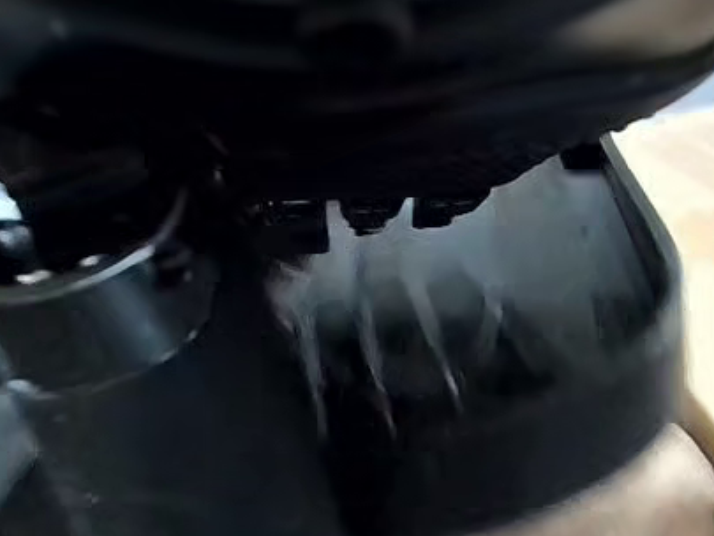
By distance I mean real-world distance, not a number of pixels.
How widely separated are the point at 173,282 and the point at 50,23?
2.5 cm

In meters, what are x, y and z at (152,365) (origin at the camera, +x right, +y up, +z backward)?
(-0.021, -0.010, -0.052)

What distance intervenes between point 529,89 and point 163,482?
5.8 centimetres

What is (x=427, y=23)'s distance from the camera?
0.051 metres

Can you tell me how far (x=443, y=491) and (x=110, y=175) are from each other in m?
0.077

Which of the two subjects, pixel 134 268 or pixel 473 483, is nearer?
pixel 134 268

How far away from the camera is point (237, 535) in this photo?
5.9 cm

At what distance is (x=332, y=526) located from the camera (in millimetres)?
71

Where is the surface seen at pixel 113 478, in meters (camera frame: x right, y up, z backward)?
(-0.027, -0.023, -0.055)

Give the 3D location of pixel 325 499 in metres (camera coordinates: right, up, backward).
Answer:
(-0.004, -0.032, -0.070)

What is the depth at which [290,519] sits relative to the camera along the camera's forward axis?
6.3 centimetres

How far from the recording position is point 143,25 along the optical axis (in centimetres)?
4.7

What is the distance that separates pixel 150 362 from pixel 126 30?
0.030m

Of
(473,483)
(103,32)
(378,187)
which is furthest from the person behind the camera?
(473,483)

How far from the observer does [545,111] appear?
6.2cm

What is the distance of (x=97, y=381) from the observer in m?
0.051

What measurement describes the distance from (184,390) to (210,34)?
0.112 ft

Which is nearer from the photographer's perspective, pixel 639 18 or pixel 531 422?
pixel 639 18

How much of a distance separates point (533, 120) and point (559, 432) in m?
0.062

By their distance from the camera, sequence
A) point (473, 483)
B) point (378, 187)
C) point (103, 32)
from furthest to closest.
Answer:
point (473, 483)
point (378, 187)
point (103, 32)

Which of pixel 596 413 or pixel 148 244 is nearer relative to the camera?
pixel 148 244

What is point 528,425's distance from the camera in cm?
9.6

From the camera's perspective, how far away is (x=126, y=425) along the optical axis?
5.3cm
